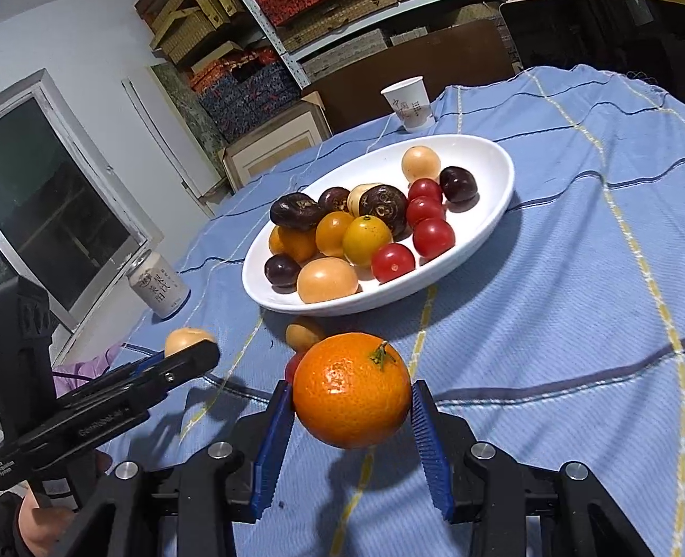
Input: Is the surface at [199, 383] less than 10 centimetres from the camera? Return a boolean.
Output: false
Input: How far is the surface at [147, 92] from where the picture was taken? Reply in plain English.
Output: 124.9 centimetres or so.
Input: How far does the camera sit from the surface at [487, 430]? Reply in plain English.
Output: I'd say 12.4 centimetres.
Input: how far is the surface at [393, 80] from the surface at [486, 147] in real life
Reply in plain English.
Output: That's roughly 114.7 centimetres.
